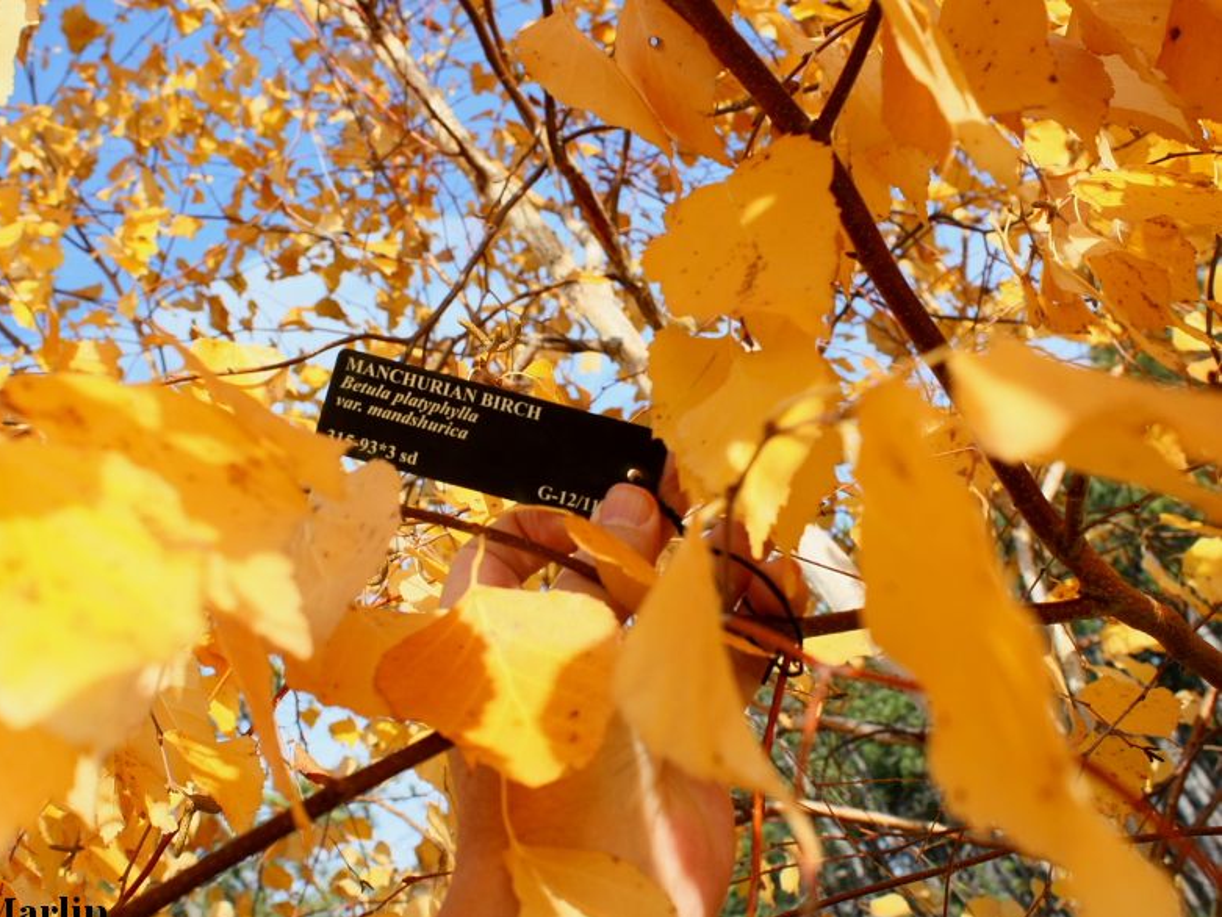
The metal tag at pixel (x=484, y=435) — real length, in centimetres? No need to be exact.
9 centimetres.
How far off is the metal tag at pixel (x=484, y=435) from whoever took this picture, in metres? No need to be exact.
0.36 metres.
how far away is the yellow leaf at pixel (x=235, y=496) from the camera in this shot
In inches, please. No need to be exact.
8 inches.
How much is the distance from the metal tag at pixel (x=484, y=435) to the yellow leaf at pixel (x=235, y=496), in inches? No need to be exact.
6 inches.
